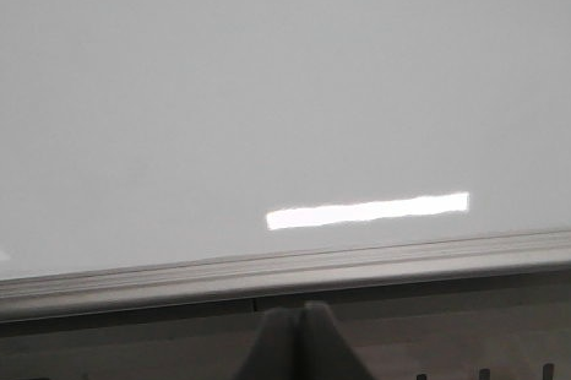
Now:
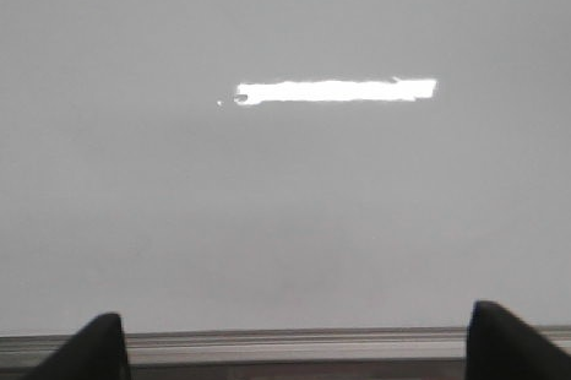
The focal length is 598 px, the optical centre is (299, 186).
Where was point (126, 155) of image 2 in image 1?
[123, 78]
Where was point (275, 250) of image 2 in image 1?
[279, 165]
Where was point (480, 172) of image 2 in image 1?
[489, 64]
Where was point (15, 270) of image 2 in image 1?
[9, 207]
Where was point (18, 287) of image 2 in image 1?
[12, 225]
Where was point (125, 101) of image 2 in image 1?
[122, 25]
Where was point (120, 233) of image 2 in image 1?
[118, 159]
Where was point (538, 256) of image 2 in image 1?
[566, 149]
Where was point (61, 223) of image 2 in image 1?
[58, 154]
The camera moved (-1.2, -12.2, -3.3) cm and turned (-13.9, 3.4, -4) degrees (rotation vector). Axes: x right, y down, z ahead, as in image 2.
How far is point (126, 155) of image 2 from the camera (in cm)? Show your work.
Match in image 1: (123, 78)
Lens distortion: small
Corrected for the turn = (123, 78) rotated by (13.9, -3.4, 4) degrees = (82, -101)
Shift in y = -101 - 155 = -256 px
Pixels from centre = -101 - 186 = -287 px
Depth = (focal length × move down - pixels from centre × move ahead) / shift = (598 × (-12.2) - (-287) × (-3.3)) / (-256) = (-7295.6 - 947.1) / (-256) = -8242.7 / (-256) = 32.2 cm
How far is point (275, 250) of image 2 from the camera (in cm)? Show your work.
Match in image 1: (279, 165)
Lens distortion: small
Corrected for the turn = (279, 165) rotated by (13.9, -3.4, 4) degrees = (249, 13)
Shift in y = 13 - 250 = -237 px
Pixels from centre = 13 - 186 = -173 px
Depth = (focal length × move down - pixels from centre × move ahead) / shift = (598 × (-12.2) - (-173) × (-3.3)) / (-237) = (-7295.6 - 570.9) / (-237) = -7866.5 / (-237) = 33.2 cm
